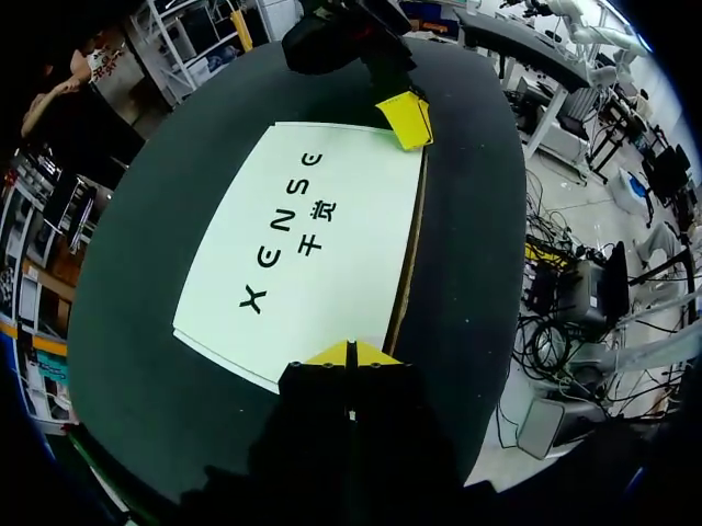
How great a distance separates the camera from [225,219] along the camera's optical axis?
144mm

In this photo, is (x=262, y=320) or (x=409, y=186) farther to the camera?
(x=409, y=186)

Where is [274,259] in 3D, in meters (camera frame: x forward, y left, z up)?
(0.130, 0.045, -0.001)

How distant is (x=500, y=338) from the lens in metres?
0.138

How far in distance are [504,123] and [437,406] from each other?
1.071ft

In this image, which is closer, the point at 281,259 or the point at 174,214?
the point at 281,259

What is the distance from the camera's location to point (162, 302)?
0.173 meters

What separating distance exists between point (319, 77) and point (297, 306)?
349 mm

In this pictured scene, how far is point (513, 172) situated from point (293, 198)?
22.0 cm

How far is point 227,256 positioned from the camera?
13.3 cm

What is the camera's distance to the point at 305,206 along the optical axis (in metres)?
0.141

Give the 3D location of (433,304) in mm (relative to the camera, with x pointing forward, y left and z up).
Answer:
(153, -57, -33)

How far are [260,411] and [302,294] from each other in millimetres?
104

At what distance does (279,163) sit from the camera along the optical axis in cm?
15.8

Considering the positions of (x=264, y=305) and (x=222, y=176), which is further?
(x=222, y=176)

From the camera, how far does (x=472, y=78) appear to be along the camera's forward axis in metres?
0.265

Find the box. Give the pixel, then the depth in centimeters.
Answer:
[308,247], 13.1 centimeters

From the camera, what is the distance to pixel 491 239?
16.6 cm
